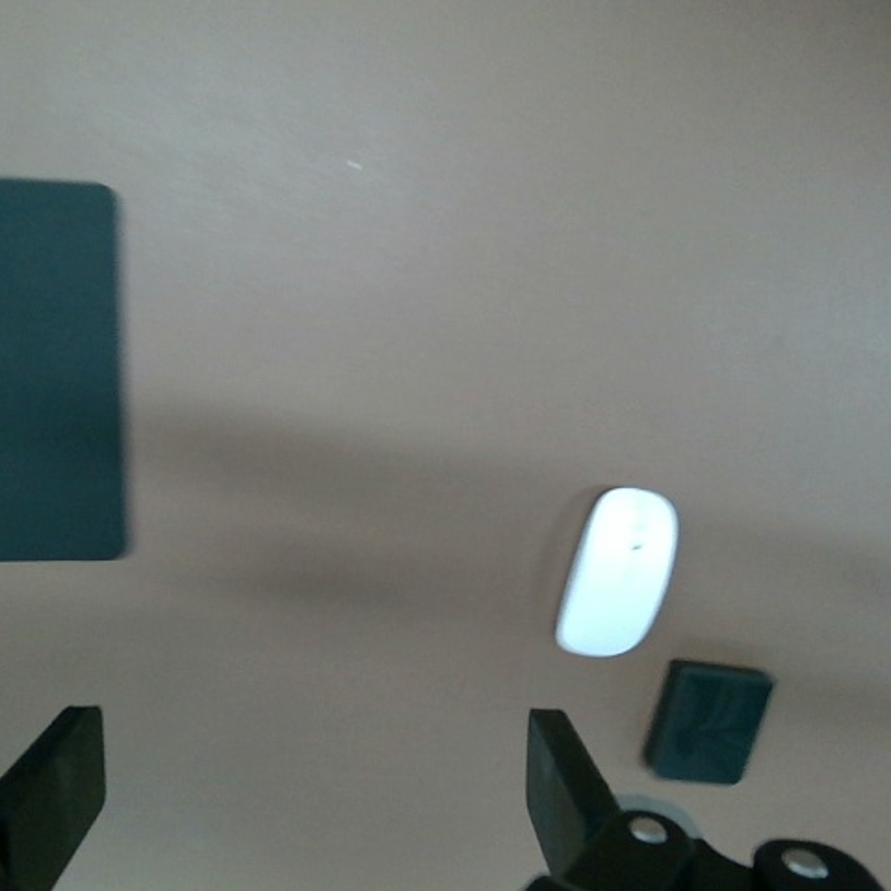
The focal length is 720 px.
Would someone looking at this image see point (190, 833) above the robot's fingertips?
no
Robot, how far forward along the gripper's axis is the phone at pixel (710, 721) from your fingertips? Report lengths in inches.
12.4
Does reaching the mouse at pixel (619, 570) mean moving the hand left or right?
right
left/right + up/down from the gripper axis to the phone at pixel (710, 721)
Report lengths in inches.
9.8 right, 5.9 down
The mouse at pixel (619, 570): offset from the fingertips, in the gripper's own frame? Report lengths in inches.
6.6 right, 1.3 down, 10.8 forward
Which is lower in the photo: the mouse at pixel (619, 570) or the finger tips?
the finger tips
